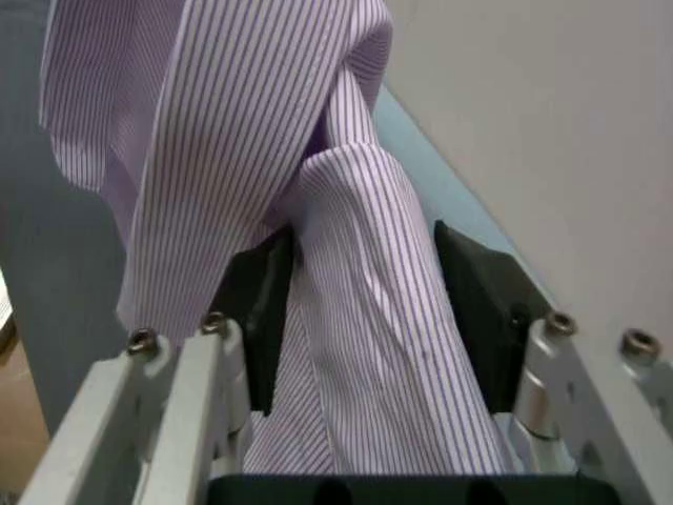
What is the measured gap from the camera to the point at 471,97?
0.662 metres

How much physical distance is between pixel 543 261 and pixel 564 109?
0.674 ft

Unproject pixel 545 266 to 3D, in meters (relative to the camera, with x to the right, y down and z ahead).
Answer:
(0.398, 0.017, 0.634)

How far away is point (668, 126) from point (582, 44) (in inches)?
5.71

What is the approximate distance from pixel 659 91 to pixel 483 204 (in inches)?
11.44

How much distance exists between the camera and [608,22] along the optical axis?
48.7 cm

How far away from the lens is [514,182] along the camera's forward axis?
2.105 ft

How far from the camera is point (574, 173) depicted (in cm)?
56.5

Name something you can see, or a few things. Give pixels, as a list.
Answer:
- shirt [380,347]

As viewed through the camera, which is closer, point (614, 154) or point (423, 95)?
point (614, 154)

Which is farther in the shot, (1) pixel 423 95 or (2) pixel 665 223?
(1) pixel 423 95

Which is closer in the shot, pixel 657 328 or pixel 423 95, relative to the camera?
pixel 657 328

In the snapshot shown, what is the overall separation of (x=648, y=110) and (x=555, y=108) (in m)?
0.117

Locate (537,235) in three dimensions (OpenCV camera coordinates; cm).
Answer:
(38.3, -2.8, 63.3)

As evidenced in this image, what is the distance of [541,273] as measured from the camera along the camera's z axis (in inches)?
25.29

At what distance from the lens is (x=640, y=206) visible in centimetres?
51.1

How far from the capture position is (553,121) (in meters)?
0.569

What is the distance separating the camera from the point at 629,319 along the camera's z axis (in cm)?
55.3
